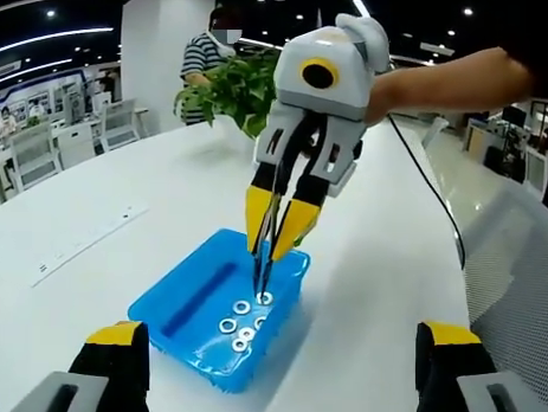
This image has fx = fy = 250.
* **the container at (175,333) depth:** 22.6cm
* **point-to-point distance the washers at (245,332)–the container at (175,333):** 7.6cm
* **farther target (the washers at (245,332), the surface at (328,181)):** the washers at (245,332)
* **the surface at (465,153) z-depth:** 422.0cm
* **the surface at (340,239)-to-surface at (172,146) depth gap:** 50.7cm
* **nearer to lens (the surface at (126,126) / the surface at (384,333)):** the surface at (384,333)
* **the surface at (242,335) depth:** 22.8cm
